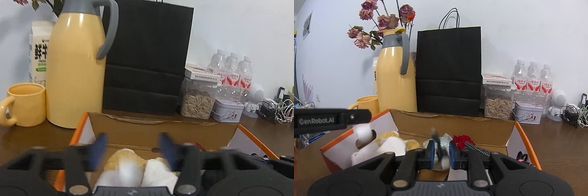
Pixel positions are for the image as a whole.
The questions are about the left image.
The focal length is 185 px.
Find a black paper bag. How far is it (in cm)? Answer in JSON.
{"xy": [147, 54], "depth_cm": 50.5}
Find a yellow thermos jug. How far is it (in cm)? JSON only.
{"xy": [75, 64], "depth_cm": 35.6}
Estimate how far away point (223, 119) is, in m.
0.541
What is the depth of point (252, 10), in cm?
56.7
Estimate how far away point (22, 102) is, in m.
0.340
